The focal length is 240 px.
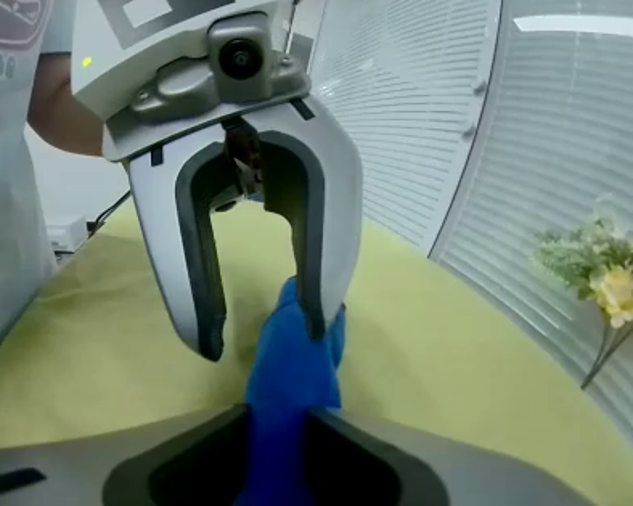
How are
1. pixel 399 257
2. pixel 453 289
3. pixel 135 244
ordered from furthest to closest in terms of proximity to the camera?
pixel 399 257 > pixel 453 289 > pixel 135 244

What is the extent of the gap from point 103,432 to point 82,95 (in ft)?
0.515

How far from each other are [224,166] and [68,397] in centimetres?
15.4

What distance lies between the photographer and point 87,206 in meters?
1.659

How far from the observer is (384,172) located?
69.6 cm

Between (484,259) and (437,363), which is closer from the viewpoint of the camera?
(437,363)

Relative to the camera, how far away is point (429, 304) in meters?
0.315

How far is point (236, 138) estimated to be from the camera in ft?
0.370

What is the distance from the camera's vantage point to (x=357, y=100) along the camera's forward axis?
32.80 inches

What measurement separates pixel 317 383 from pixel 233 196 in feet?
0.397

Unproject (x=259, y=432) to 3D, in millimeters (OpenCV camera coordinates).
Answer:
(-23, 79, 87)

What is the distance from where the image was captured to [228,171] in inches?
4.53

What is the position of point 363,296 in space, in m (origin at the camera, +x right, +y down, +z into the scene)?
(0.057, 0.050, 0.284)

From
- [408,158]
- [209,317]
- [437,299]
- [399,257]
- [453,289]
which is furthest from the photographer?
[408,158]

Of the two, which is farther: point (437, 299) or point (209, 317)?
point (437, 299)

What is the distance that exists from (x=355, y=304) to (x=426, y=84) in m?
0.614

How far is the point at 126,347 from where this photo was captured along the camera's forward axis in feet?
0.403

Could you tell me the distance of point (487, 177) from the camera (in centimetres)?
42.7

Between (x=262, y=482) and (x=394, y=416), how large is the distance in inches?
3.93

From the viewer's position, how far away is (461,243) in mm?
478

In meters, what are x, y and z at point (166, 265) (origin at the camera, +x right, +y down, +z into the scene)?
(-0.060, 0.004, 0.085)

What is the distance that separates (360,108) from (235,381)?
0.931 meters

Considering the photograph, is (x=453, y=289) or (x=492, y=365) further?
(x=453, y=289)
